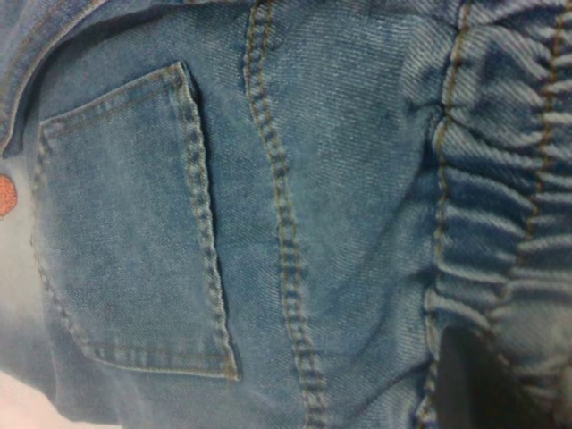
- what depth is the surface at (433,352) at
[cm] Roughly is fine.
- Around 12 centimetres.
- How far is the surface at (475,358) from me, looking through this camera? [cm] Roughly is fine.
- Around 11 centimetres.
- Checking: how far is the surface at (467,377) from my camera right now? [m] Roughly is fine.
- Around 0.10 metres.
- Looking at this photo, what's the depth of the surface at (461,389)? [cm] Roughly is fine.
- Around 10 centimetres.
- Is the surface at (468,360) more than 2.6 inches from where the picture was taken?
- Yes.
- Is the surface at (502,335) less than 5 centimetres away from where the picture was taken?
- No.
